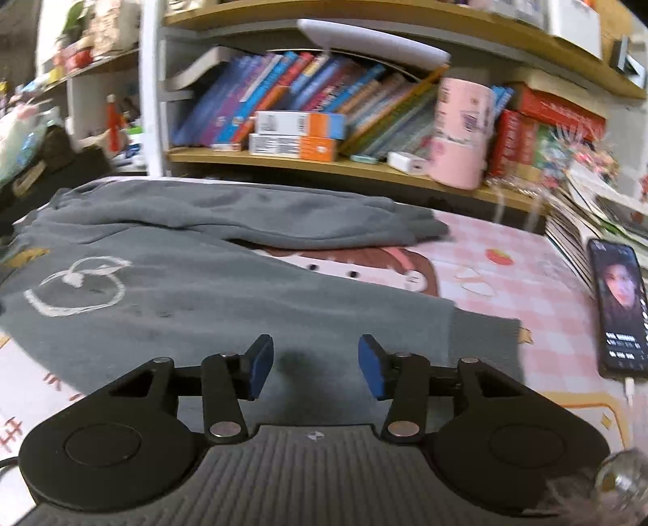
Straight-line distance, the surface at (301, 54) to the surface at (512, 278): 48 cm.
Of the surface at (311, 18) and the surface at (203, 230), the one nearer the lens is the surface at (203, 230).
The camera is separated from the surface at (211, 73) by 48 cm.
